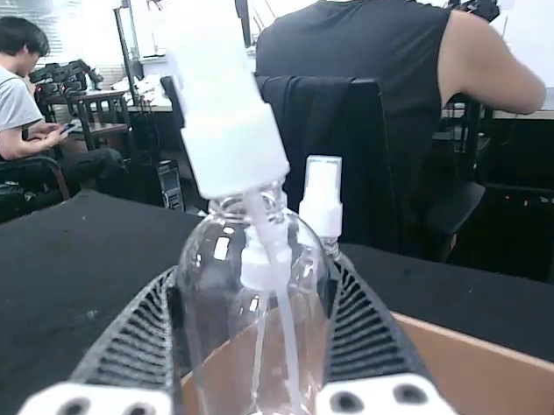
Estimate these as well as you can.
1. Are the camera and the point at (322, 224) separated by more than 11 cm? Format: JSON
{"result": true}
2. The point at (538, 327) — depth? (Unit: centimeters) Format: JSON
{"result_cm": 30.2}
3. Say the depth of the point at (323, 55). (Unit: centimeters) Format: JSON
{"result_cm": 68.9}
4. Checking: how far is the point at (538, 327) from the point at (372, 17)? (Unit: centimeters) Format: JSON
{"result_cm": 54.6}
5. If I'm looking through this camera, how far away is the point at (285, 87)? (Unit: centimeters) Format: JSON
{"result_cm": 61.8}
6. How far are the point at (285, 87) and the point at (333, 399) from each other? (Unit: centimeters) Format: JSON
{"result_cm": 58.6}
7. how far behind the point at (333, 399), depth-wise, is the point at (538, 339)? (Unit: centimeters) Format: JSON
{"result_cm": 21.5}
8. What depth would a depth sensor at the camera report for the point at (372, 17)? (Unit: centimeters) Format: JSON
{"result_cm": 66.4}
